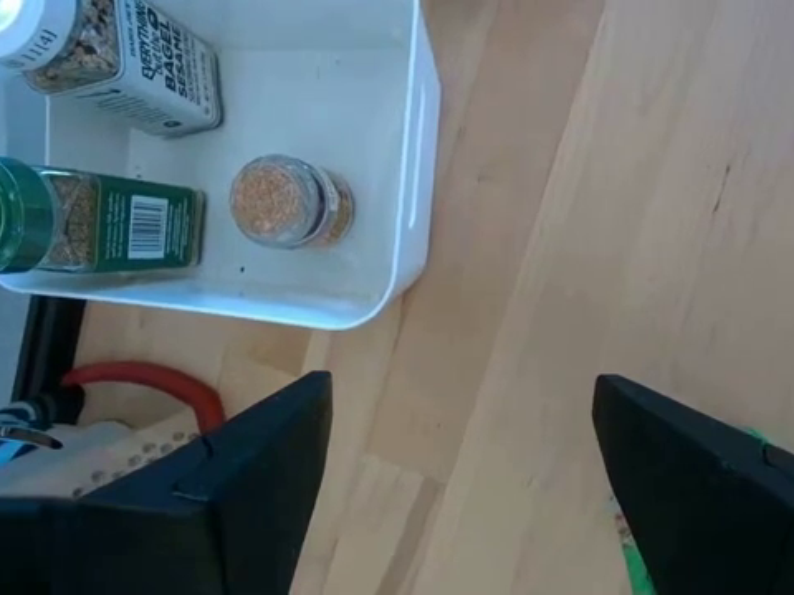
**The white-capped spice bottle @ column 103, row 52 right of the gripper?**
no

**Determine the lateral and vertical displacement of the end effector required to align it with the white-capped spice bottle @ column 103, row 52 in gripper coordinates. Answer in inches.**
left: 5.2 inches / up: 3.0 inches

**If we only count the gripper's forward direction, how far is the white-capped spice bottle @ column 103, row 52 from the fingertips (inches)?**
5.3 inches

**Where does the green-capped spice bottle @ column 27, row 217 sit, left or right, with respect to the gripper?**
left

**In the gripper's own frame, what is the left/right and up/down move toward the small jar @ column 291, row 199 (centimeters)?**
left: 6.0 centimeters / up: 2.0 centimeters

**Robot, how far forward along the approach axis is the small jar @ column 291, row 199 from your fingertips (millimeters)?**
124 millimeters

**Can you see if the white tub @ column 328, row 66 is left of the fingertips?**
yes

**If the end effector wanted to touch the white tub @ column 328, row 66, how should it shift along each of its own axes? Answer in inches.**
left: 2.1 inches / up: 3.0 inches / forward: 7.9 inches

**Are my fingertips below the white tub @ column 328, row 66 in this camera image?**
yes

